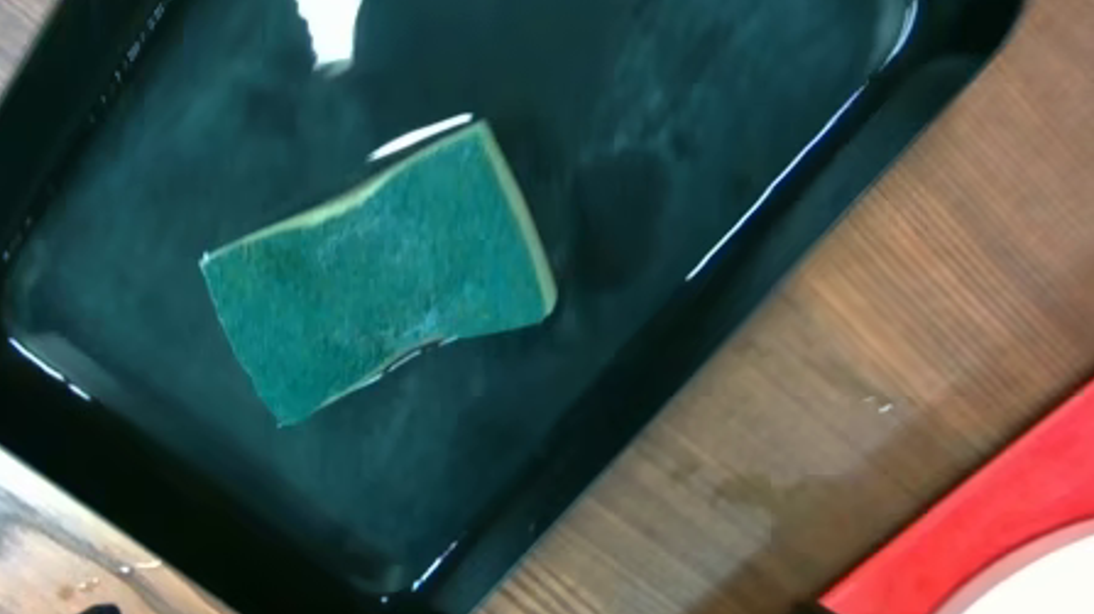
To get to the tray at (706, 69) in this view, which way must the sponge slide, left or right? right
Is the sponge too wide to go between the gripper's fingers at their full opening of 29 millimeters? yep
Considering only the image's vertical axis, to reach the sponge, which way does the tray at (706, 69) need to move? down
